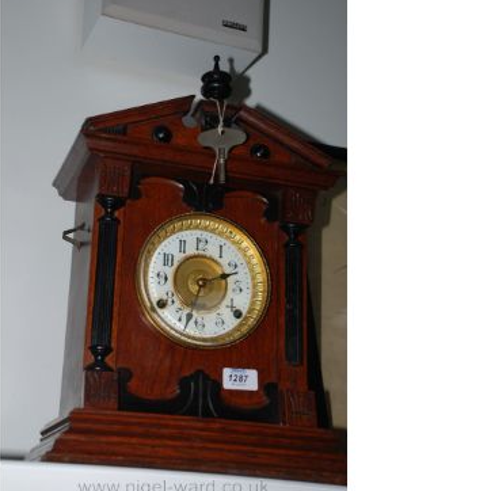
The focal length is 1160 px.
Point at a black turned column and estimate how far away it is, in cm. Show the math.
Pixel: (105, 284)
Edges: (98, 370), (110, 195)
Apparent size = sqrt((110 - 98)^2 + (370 - 195)^2) = 175 px
Real size ≈ 17.1 cm
Depth = focal length * real size / apparent size = 1160 * 17.1 / 175 = 113.3 cm
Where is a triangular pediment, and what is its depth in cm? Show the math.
Pixel: (206, 118)
Edges: (90, 118), (331, 159)
Apparent size = sqrt((331 - 90)^2 + (159 - 118)^2) = 244 px
Real size ≈ 25.1 cm
Depth = focal length * real size / apparent size = 1160 * 25.1 / 244 = 119.3 cm
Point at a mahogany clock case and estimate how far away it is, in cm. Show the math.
Pixel: (163, 368)
Edges: (177, 99), (206, 468)
Apparent size = sqrt((206 - 177)^2 + (468 - 99)^2) = 370 px
Real size ≈ 36.7 cm
Depth = focal length * real size / apparent size = 1160 * 36.7 / 370 = 115.1 cm
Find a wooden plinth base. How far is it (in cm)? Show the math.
Pixel: (195, 445)
Edges: (44, 434), (345, 456)
Apparent size = sqrt((345 - 44)^2 + (456 - 434)^2) = 302 px
Real size ≈ 28.4 cm
Depth = focal length * real size / apparent size = 1160 * 28.4 / 302 = 109.1 cm
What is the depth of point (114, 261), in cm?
114.3
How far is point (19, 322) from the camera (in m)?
1.305
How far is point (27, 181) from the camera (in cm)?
134.9
